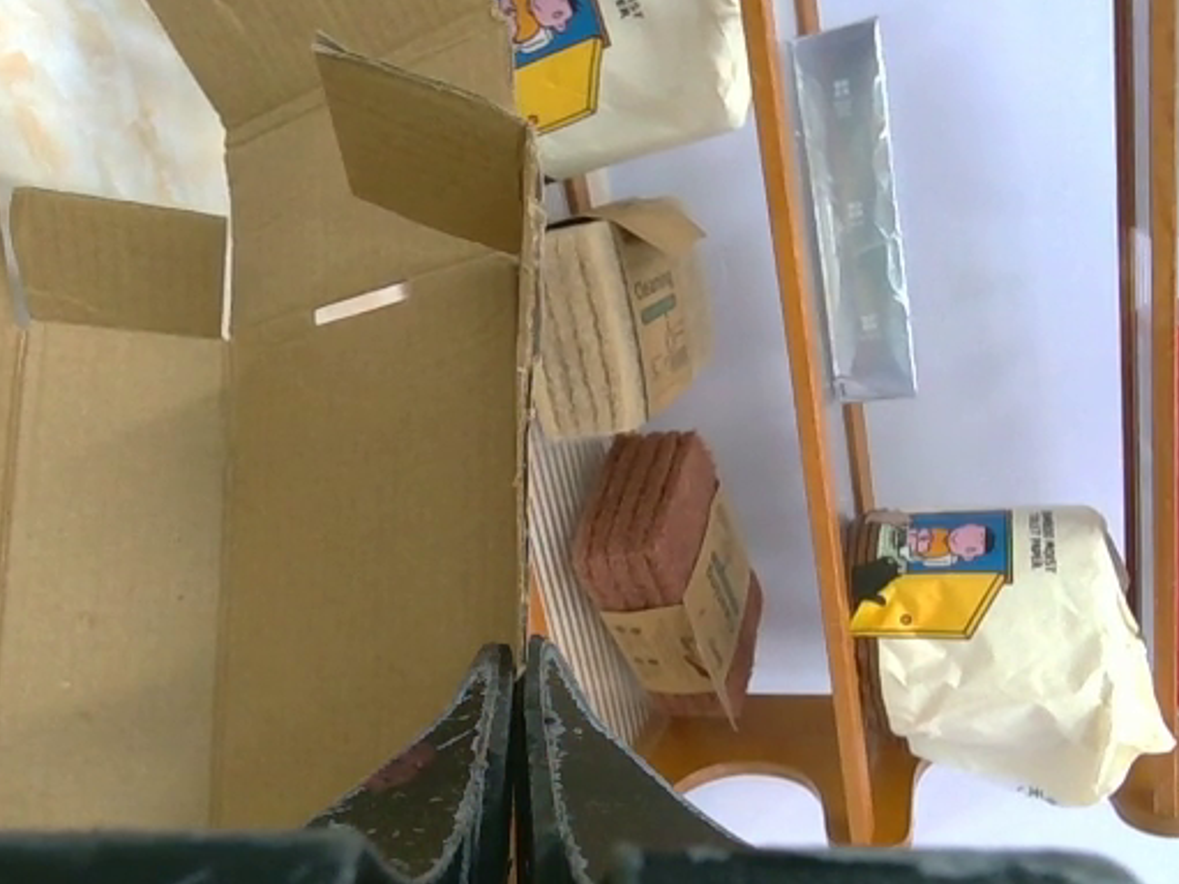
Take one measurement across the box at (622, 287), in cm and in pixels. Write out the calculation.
Actual span: about 11.2 cm
Edge pixels: (622, 201), (622, 430)
Apparent span = 430 - 201 = 229 px
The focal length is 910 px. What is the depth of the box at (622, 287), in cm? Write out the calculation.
Depth = focal length * actual span / apparent span = 910 * 11.2 / 229 = 44.5 cm
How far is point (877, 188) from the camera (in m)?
0.408
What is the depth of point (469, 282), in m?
0.192
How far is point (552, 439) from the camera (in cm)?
46.4
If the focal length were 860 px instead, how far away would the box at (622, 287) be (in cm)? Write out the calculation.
Depth = focal length * actual span / apparent span = 860 * 11.2 / 229 = 42.1 cm
